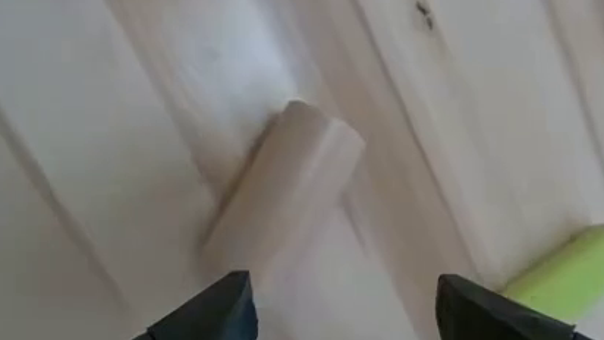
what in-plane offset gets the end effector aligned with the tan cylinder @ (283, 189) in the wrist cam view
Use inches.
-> Left by 0.7 in, up by 0.3 in
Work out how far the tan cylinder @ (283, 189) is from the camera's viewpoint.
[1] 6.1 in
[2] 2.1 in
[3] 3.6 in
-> 1
